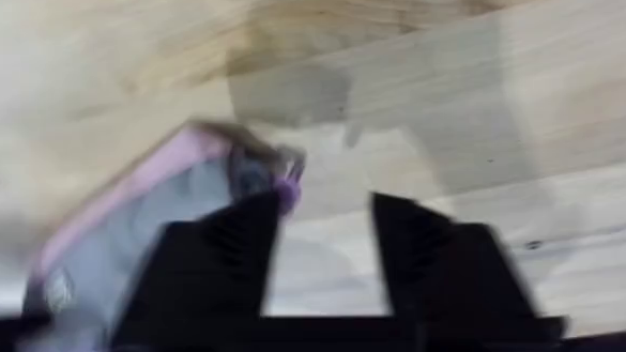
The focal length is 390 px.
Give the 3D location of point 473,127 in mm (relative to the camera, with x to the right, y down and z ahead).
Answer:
(102, -31, 245)

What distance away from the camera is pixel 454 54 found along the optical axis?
0.21 metres

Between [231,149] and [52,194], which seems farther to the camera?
[52,194]

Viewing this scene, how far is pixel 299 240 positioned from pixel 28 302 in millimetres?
204

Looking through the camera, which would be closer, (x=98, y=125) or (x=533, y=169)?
(x=98, y=125)

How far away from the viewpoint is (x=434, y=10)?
19.1cm

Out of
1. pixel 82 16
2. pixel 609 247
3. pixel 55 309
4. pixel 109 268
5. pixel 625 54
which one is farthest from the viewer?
pixel 609 247

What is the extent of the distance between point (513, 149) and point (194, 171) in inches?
8.18

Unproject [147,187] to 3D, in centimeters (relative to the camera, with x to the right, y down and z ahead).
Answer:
(-10.5, 0.7, 25.3)

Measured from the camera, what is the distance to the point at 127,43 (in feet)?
0.66

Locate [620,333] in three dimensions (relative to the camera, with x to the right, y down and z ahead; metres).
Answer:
(0.381, 0.196, 0.476)

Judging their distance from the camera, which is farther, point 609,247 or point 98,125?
point 609,247

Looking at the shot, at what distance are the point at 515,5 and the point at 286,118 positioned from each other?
0.13 meters

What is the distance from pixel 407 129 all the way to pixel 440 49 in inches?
2.18

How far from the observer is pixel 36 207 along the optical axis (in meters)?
0.29

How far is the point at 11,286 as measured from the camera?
14.13 inches

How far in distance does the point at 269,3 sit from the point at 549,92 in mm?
169

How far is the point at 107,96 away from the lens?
22.2cm

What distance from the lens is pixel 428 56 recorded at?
0.684ft

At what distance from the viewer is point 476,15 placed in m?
0.19

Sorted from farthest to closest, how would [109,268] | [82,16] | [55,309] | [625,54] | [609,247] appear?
[609,247], [55,309], [109,268], [625,54], [82,16]

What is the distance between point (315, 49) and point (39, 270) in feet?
0.85

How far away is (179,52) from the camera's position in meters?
0.20
